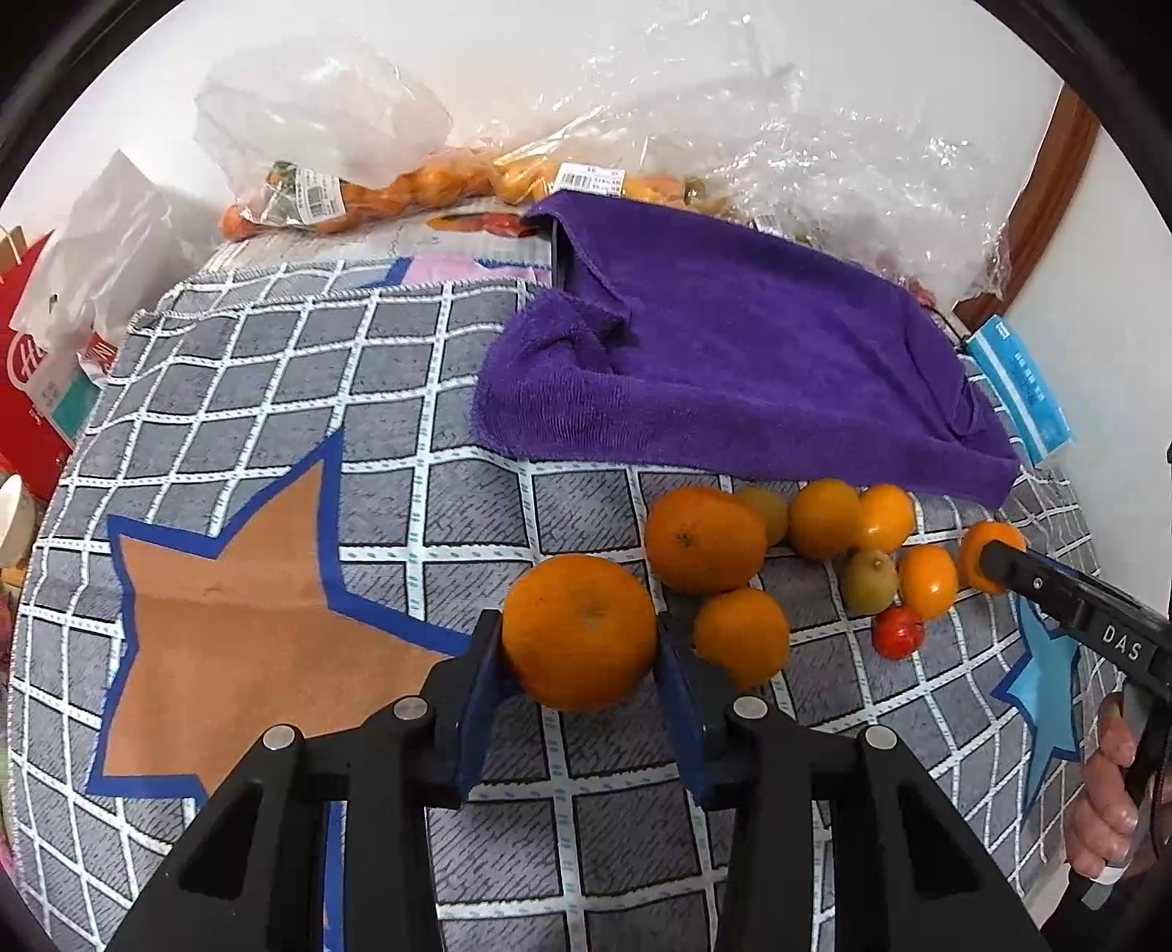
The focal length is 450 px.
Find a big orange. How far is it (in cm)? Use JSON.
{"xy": [579, 622], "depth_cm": 9.8}
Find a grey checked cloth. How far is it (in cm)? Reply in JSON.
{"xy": [242, 410], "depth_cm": 16.5}
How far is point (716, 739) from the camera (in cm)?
6.8
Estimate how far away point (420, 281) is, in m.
0.23
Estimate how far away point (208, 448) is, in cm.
15.1
